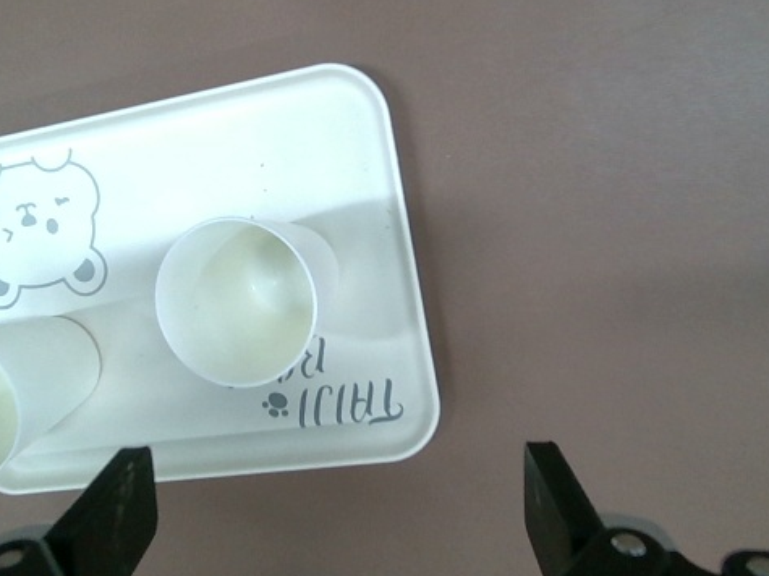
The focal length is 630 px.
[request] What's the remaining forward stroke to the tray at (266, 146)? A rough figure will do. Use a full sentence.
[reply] Looking down the gripper's axis, the fingertips are behind the tray at (266, 146) by 20 centimeters.
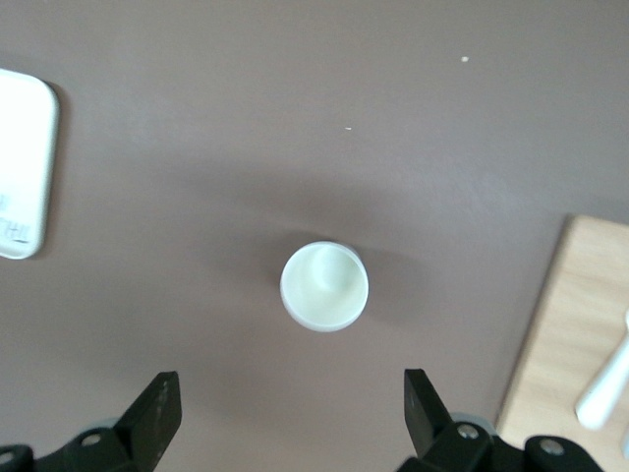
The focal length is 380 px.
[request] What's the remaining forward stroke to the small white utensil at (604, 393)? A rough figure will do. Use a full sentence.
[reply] Looking down the gripper's axis, the fingertips are behind the small white utensil at (604, 393) by 18 centimeters.
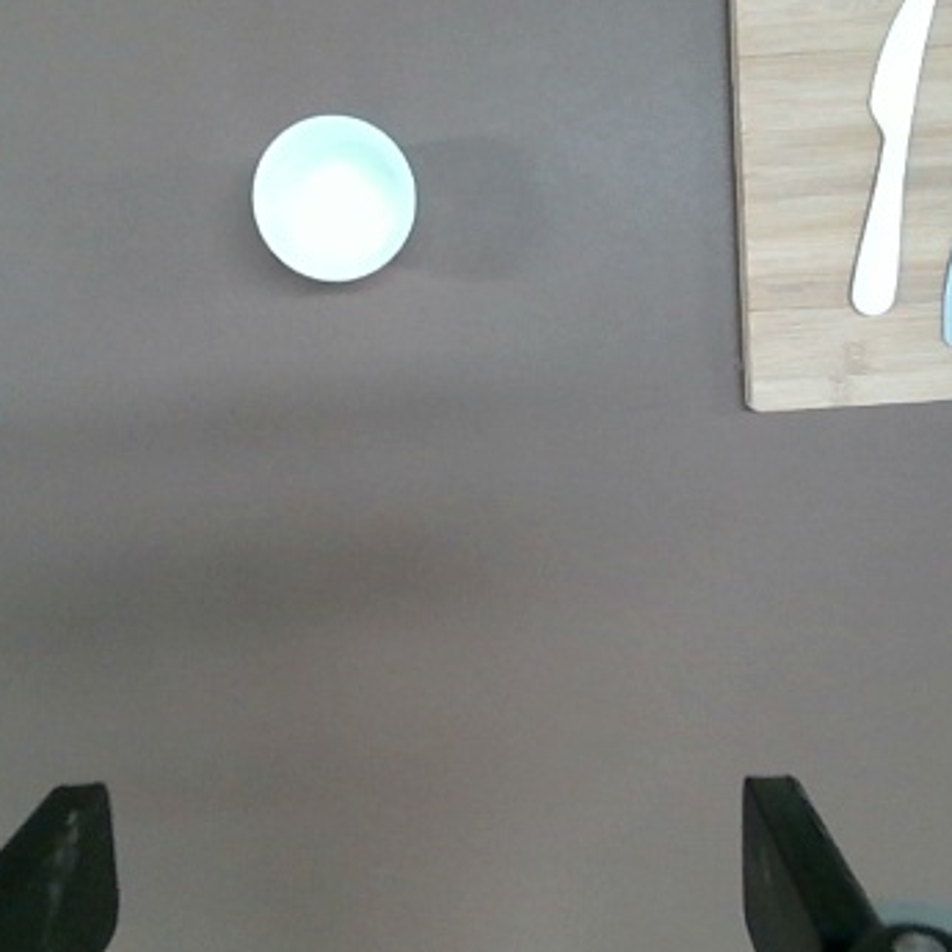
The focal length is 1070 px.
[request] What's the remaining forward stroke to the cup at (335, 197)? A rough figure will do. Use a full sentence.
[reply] Looking down the gripper's axis, the fingertips are behind the cup at (335, 197) by 41 centimeters.
